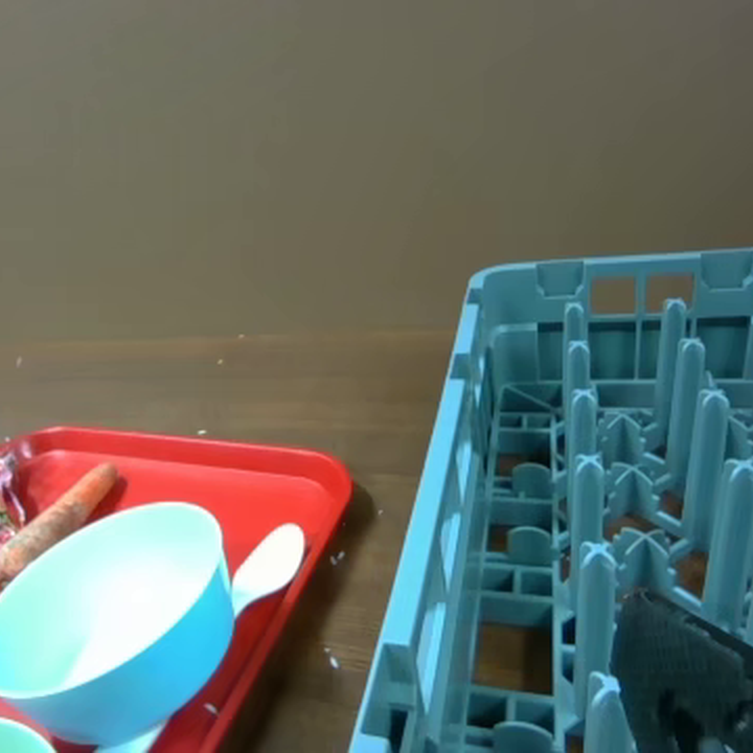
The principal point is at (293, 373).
**Question:** camera frame is x right, y down, z forward. where is the orange carrot, in mm?
**Answer:** (-137, 84, 416)

